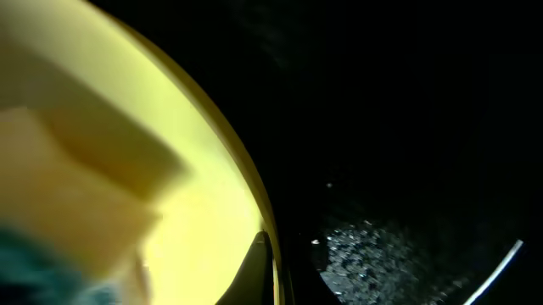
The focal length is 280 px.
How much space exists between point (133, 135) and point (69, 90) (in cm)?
2.4

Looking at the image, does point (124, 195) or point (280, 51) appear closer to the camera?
point (280, 51)

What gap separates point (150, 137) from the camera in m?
0.092

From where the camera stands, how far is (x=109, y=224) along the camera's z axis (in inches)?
4.13

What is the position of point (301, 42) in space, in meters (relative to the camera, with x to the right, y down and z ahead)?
(0.008, -0.027, 0.069)

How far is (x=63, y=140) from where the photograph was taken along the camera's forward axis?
9.4 centimetres

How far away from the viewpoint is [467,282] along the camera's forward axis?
0.286ft

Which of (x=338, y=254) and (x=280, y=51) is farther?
(x=338, y=254)

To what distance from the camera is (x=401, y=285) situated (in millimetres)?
94

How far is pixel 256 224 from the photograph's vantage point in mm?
98

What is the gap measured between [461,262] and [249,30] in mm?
94

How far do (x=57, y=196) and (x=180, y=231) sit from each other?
46 mm

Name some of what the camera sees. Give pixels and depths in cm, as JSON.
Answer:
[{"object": "wet black tray", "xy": [407, 127], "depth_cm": 7.2}, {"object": "yellow plate", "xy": [195, 229], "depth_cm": 10.4}]

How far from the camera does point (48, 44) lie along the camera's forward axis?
84mm

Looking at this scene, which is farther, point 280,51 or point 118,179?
point 118,179

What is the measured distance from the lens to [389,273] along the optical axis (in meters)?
0.093

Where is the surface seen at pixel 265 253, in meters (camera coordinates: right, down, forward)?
(-0.001, 0.028, 0.076)

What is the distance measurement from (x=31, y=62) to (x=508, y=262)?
15.8cm
